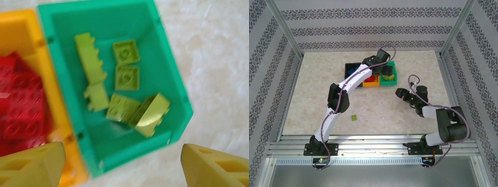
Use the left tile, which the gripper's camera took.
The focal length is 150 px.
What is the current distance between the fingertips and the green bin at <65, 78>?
approximately 81 mm

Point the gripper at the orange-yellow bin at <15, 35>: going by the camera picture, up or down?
up

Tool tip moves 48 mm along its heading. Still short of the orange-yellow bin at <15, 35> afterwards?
yes

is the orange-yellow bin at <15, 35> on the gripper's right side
no

